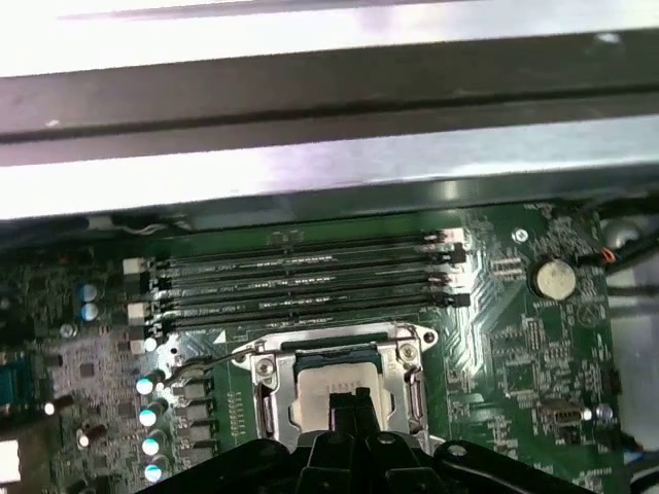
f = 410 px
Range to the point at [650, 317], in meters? 0.225 m.
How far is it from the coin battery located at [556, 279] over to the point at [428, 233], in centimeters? 6.8 cm.
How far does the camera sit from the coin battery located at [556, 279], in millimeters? 202 mm.
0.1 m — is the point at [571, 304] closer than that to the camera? No.
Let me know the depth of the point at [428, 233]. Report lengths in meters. 0.202 m.
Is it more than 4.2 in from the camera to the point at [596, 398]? Yes.
